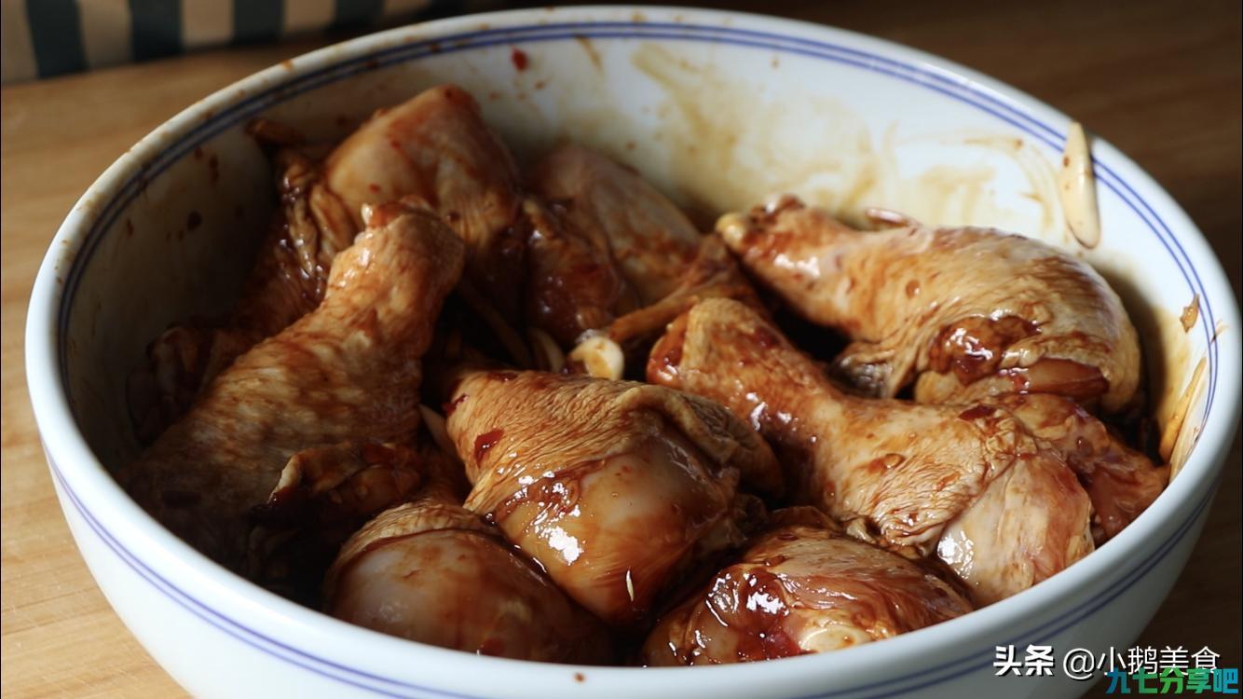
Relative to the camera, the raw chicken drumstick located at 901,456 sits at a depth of 48.4 cm.
